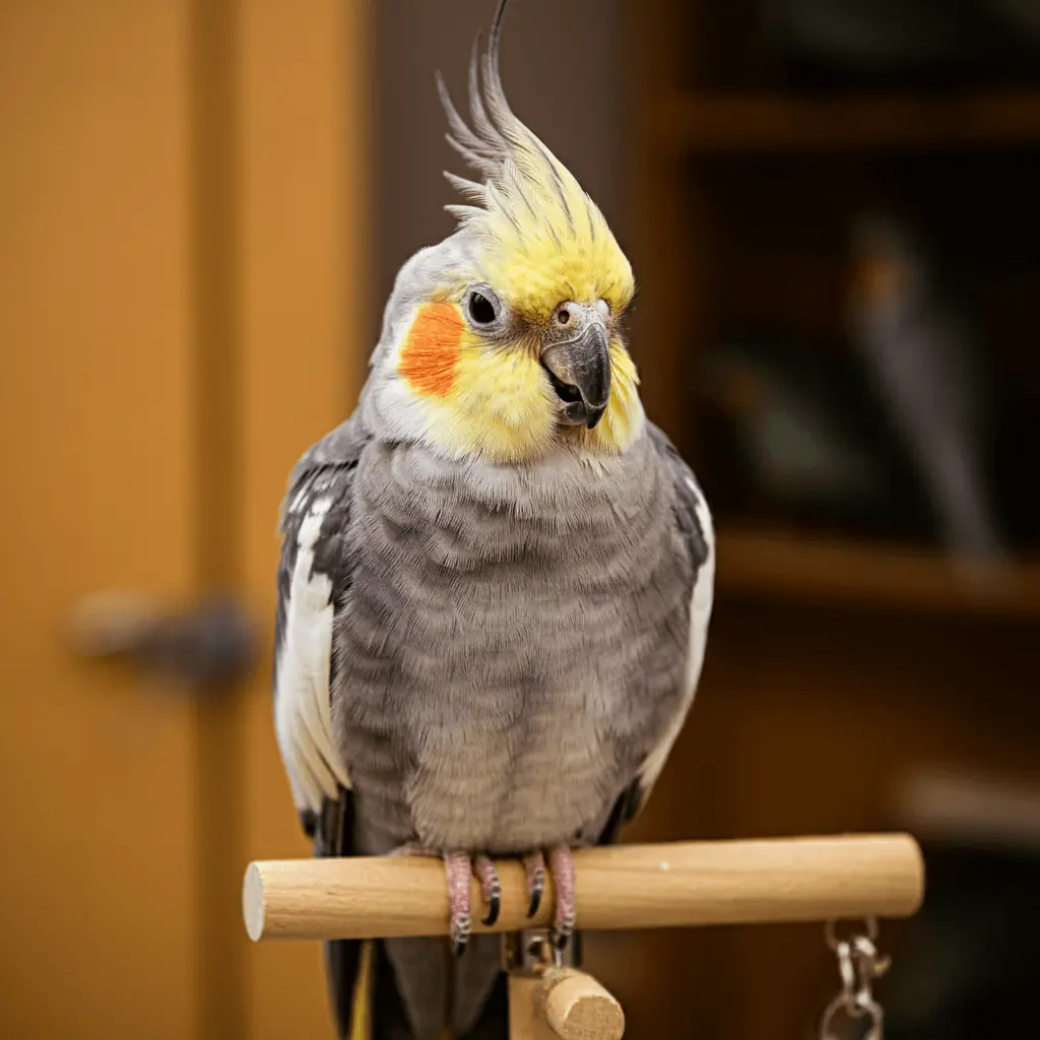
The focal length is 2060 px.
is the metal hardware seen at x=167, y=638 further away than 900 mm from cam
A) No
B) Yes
B
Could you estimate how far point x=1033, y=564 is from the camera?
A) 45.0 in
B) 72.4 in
A
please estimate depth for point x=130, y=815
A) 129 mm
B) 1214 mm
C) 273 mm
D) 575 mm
B
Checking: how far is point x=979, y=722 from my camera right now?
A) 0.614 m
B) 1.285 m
B
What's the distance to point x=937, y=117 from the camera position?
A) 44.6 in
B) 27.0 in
A
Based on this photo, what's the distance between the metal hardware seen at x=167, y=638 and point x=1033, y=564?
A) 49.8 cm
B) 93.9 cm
A
